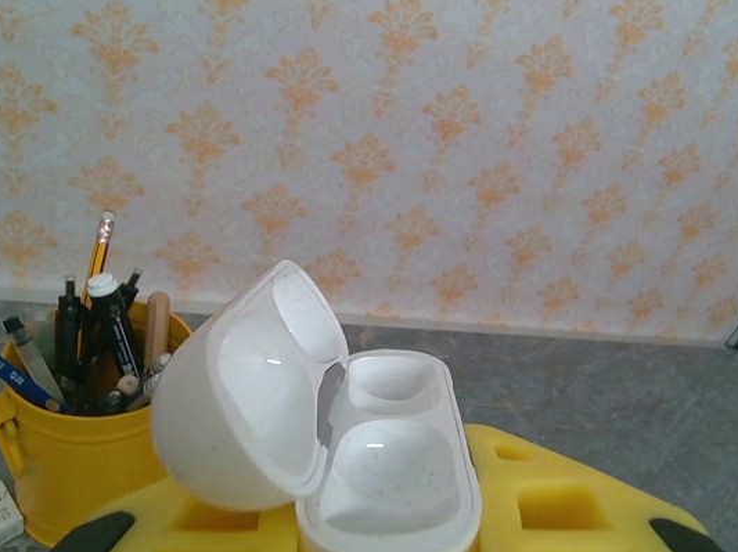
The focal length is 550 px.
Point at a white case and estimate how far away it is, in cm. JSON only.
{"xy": [387, 497], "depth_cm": 6.6}
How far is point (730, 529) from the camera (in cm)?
46.6
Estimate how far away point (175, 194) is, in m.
0.48
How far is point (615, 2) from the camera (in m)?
0.48
